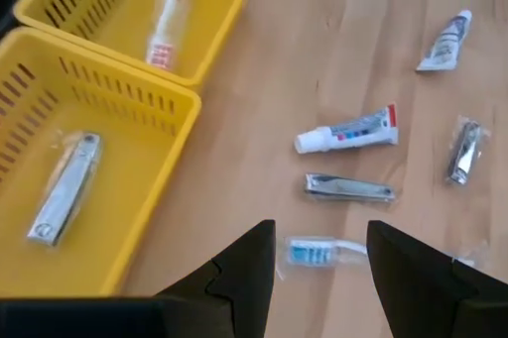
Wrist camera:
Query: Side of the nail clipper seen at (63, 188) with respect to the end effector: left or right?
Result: I'd say left.
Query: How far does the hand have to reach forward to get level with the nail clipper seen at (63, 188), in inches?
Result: 3.7 in forward.
